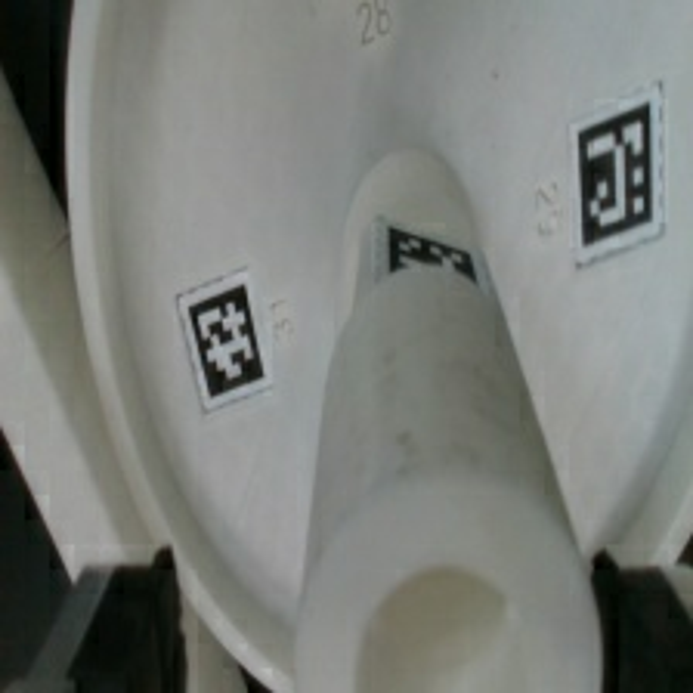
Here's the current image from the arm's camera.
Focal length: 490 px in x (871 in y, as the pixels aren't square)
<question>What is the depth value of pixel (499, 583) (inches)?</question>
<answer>2.6 inches</answer>
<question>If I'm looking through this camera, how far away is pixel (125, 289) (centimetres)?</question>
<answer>16.5 centimetres</answer>
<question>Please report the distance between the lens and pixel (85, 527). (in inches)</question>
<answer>6.2 inches</answer>
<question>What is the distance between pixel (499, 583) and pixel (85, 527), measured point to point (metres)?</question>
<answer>0.141 metres</answer>
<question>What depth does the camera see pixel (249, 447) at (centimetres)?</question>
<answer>17.9 centimetres</answer>
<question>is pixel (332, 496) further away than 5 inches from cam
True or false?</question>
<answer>False</answer>
